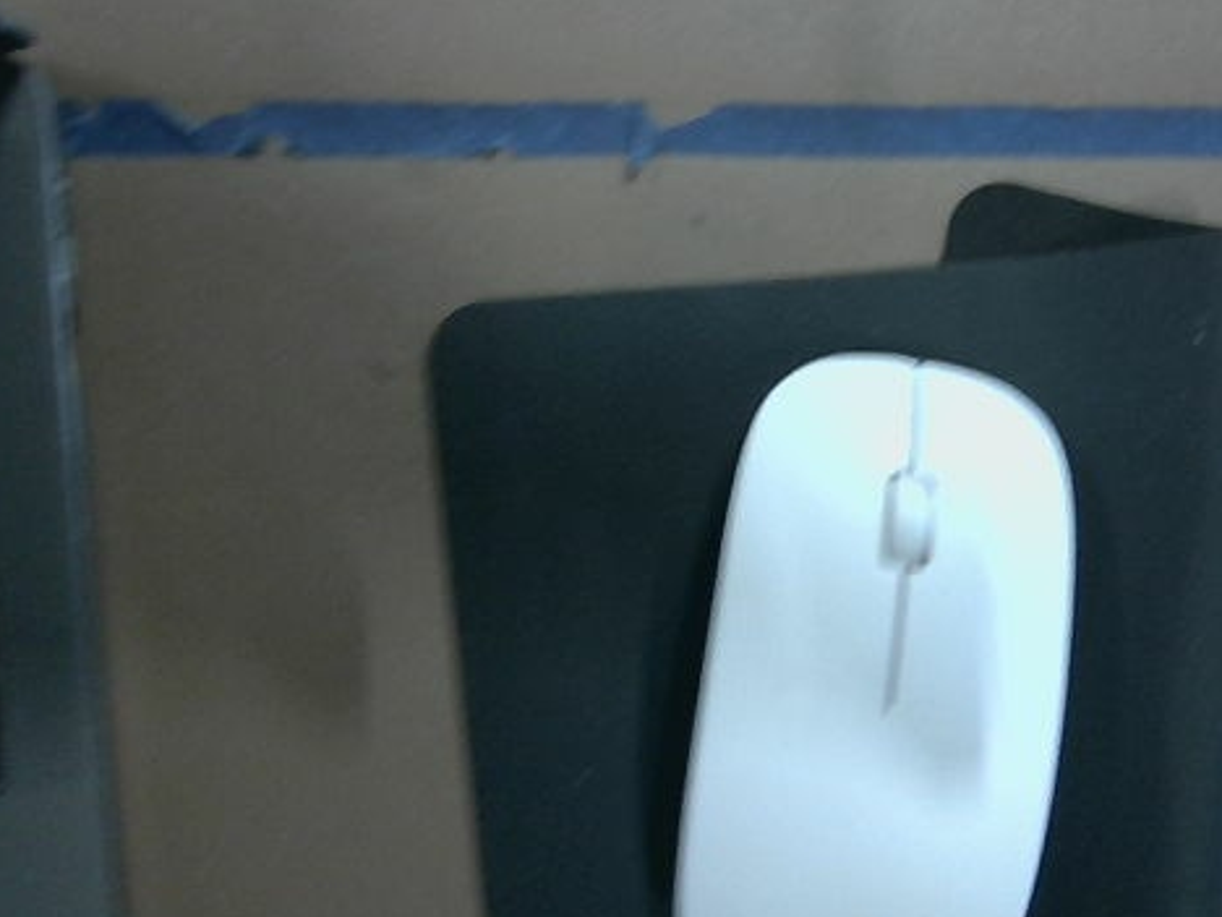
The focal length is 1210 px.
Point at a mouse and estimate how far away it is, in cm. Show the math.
Location: (891, 604)
Edges: (706, 651), (1063, 696)
Size in the image = √((1063 − 706)² + (696 − 651)²) = 360 px
True size ≈ 5.9 cm
Depth = focal length × true size ÷ size in the image = 1210 × 5.9 ÷ 360 = 19.8 cm
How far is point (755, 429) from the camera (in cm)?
20.1
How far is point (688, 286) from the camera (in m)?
0.215
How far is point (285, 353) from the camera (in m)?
0.205
